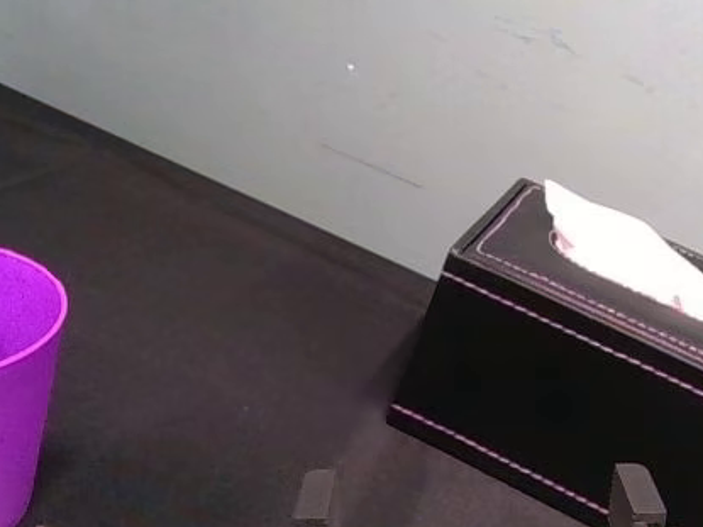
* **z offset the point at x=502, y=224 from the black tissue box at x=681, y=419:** 57 mm.
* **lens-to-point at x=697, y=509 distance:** 251 mm.
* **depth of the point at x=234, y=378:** 312 mm.
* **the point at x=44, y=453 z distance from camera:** 254 mm.
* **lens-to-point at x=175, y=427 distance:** 278 mm.
